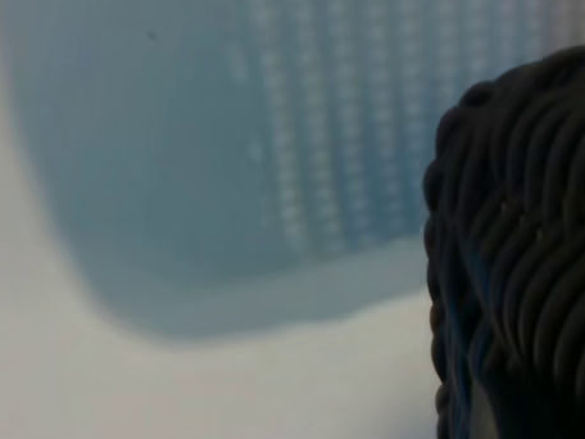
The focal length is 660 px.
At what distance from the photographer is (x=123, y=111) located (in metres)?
0.237

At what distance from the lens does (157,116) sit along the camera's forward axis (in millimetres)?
241

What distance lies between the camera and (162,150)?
24.8 centimetres

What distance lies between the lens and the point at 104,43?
224mm

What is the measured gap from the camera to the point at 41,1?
213 millimetres

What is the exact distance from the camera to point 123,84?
232mm

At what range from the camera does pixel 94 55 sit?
0.225 meters

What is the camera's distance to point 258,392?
11.88 inches

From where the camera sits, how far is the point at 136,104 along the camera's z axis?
23.7 centimetres
